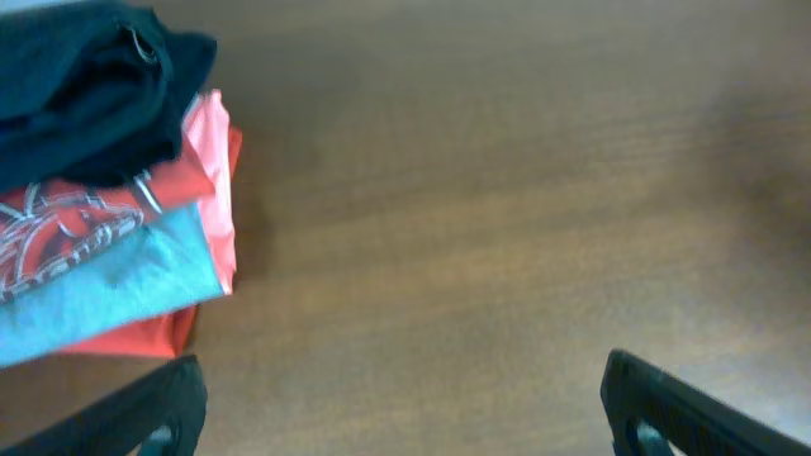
Taken left-right from the claw, the cloth at pixel (66,219) is located 20.2 cm to the left.
Along the gripper's pointing direction, the navy garment at pixel (103,75) lies ahead of the fingertips by 19.7 cm.
The depth of the blue fabric at pixel (150,278) is 28.5 cm.
In this image, the navy garment at pixel (103,75) sits on the gripper's left.
